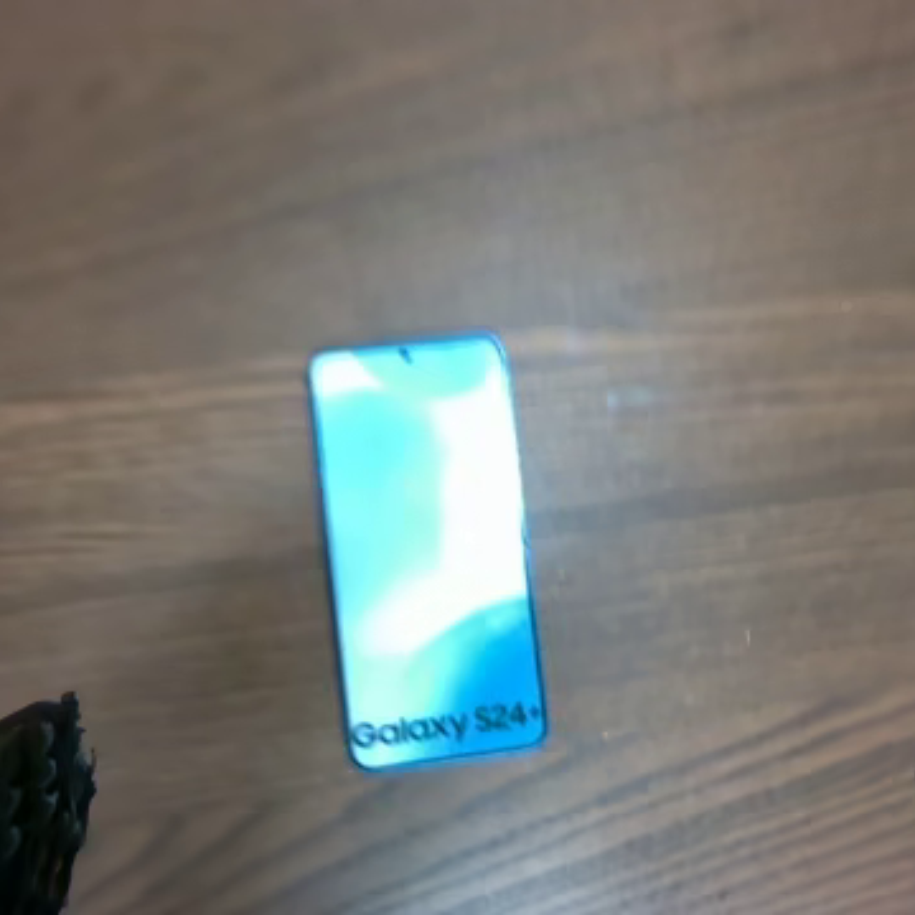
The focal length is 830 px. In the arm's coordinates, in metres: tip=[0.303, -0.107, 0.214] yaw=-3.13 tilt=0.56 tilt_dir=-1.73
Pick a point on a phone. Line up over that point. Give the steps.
Phone: at (428, 545)
Spot straight below the gripper: (422, 599)
Gap right in the image ≈ 0.002 m
Gap up in the image ≈ 0.020 m
Image right, in the arm's axes = (cos(yaw), sin(yaw)) = (cos(-3.13), sin(-3.13)) = (-1.000, -0.012)
Image up, in the arm's axes = (-sin(yaw), cos(yaw)) = (0.012, -1.000)
Move = gap right · image right + gap up · image up = 0.002 · (-1.000, -0.012) + 0.020 · (0.012, -1.000) = (-0.002, -0.020) m
New position = tip + move = (0.303, -0.107) + (-0.002, -0.020) = (0.301, -0.127) m
Length of the move = √((-0.002)² + (-0.020)²) = 0.02010 m
Lined up to begin with (within 0.02 m)? 0.02010 ≥ 0.02, so no
